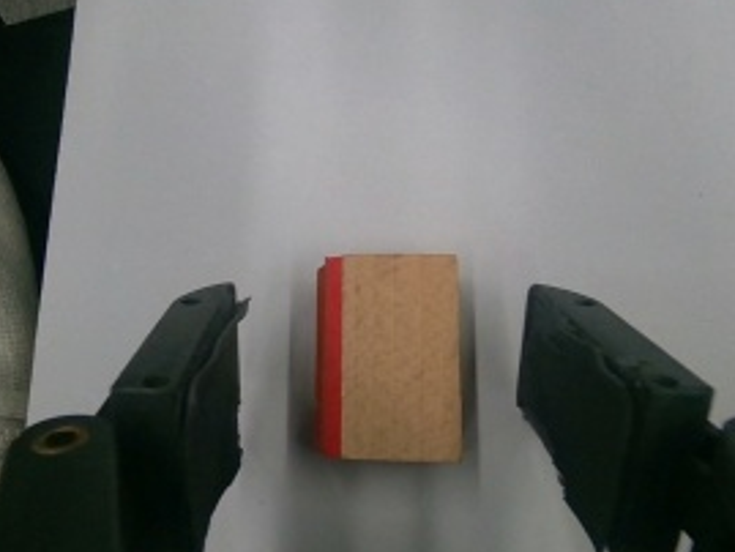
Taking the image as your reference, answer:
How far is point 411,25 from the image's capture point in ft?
0.430

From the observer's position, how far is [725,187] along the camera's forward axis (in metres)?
0.121

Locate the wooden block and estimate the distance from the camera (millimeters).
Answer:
(389, 359), 102 millimeters

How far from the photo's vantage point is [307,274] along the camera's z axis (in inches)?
4.79

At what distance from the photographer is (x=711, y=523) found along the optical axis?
6.3 cm

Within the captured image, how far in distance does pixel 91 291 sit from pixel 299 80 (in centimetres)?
6.4

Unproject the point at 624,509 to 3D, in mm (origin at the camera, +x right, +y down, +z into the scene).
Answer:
(30, 27, 70)

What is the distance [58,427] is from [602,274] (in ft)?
0.325

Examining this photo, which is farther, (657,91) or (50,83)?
(50,83)

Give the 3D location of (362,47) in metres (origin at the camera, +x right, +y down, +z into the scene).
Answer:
(-0.001, -0.050, 0.131)

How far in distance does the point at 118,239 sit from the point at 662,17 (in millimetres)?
124

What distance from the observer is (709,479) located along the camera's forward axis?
0.063m

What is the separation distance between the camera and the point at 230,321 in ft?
0.280

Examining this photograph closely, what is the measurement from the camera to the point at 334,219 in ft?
0.405

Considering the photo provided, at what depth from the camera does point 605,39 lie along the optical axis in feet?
0.421

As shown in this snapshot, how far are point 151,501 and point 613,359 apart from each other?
0.185 feet

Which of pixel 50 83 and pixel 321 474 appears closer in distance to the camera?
pixel 321 474

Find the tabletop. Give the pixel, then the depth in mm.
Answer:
(572, 127), 125 mm

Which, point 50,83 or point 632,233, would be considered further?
point 50,83
